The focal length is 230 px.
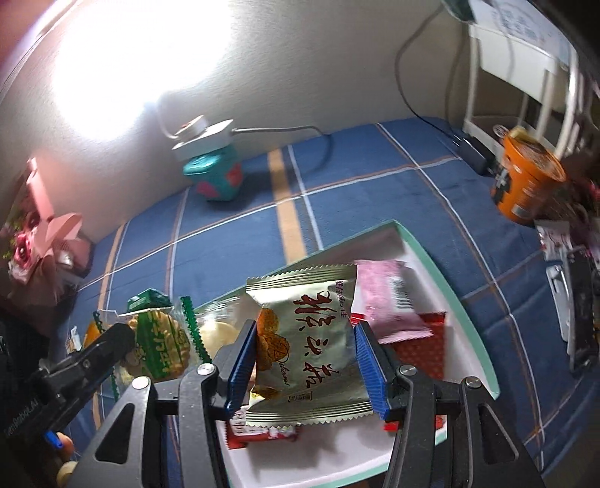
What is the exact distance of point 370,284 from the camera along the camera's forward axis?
0.21m

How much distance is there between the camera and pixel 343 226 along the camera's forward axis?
0.30 meters

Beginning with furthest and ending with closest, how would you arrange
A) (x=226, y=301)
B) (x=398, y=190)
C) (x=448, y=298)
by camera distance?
(x=398, y=190) → (x=226, y=301) → (x=448, y=298)

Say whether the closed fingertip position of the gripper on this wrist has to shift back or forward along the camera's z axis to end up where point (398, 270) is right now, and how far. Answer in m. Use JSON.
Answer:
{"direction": "forward", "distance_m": 0.084}

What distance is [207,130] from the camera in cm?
30.5

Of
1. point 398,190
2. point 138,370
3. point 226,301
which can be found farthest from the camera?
point 398,190

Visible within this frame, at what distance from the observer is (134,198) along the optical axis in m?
0.42

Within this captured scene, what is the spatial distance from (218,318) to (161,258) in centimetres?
21.9

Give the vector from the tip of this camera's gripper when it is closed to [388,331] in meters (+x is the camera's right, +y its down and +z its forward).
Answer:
(0.070, 0.020, 0.050)

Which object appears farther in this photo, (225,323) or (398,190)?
(398,190)

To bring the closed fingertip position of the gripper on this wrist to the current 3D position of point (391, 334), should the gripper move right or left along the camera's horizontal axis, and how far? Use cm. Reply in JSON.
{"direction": "right", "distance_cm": 7.3}

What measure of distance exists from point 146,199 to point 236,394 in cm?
54.2

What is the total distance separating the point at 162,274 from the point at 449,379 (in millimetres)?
427

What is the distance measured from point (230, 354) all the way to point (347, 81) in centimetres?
47.1

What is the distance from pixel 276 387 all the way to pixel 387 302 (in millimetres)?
126

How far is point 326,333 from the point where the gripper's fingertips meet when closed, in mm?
21

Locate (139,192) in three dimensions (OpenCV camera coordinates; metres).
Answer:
(-0.379, -0.167, 0.415)

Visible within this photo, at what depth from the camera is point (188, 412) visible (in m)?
0.05

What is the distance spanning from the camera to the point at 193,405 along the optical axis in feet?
0.18

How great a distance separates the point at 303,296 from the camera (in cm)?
11.8

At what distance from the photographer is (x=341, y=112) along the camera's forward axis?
390 mm

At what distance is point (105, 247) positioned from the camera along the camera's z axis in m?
0.44

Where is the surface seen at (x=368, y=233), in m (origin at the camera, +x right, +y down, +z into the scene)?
(0.073, -0.035, 0.255)

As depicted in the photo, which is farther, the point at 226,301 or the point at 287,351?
the point at 226,301

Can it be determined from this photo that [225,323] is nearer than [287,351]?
No

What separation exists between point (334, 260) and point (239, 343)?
0.19 meters

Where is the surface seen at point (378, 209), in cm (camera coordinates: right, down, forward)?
(10.4, -7.7, 30.3)
